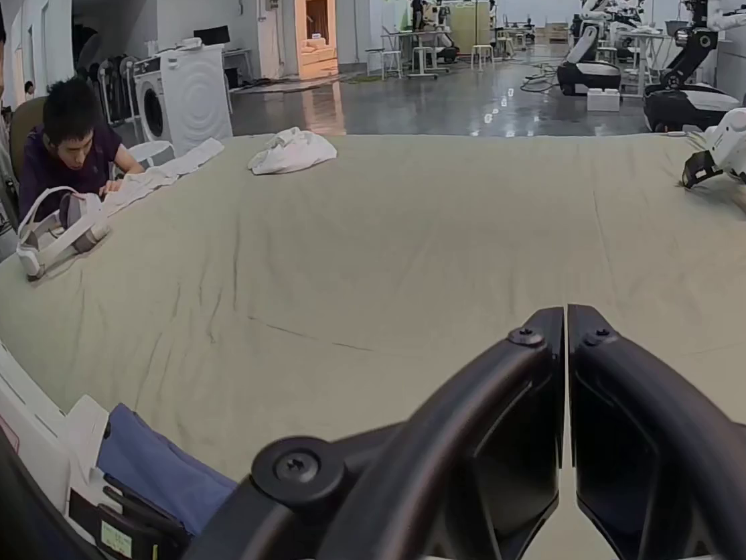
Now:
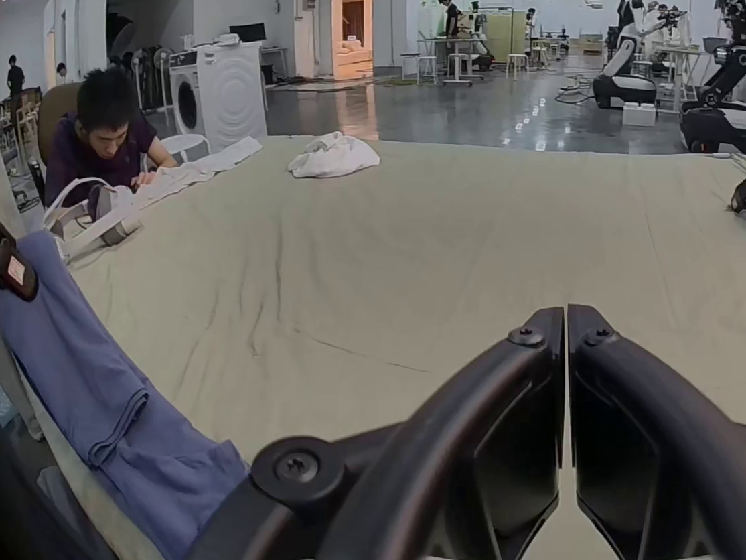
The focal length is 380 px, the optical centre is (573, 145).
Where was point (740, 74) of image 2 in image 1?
[702, 56]
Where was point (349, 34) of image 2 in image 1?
[313, 32]
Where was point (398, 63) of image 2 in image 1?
[363, 59]
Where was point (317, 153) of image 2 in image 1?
[275, 149]
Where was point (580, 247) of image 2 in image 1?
[527, 227]
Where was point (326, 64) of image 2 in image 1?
[291, 64]
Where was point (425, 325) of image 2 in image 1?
[371, 307]
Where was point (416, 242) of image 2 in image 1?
[367, 229]
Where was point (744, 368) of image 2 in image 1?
[686, 339]
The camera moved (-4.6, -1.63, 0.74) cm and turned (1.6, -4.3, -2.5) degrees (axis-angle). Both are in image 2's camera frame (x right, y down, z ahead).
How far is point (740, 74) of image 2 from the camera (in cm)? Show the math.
In image 1: (702, 56)
Lens distortion: too large to triangulate
Estimated depth ≈ 254.4 cm
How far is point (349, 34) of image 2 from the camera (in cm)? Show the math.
In image 1: (313, 32)
Lens distortion: too large to triangulate
Estimated depth ≈ 667.2 cm
